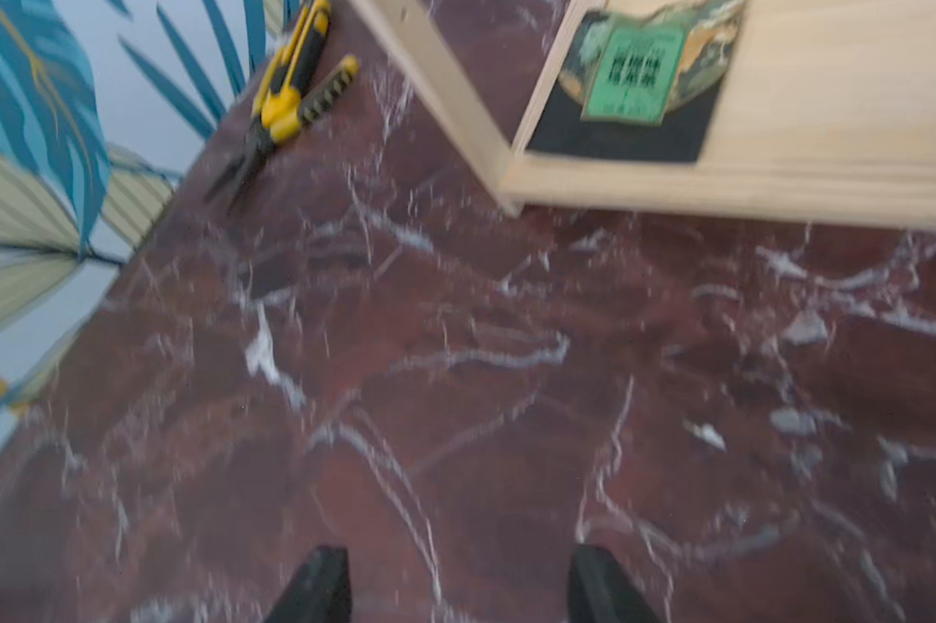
Does the TCP fall short of the yellow-handled pliers after 300 millimetres along its heading? Yes or no?
Yes.
Lateral shift needed to align the end effector with the yellow-handled pliers?
134 millimetres left.
